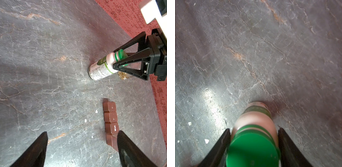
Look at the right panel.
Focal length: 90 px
fingertip distance (the green cap at pixel 252,149): 2.4cm
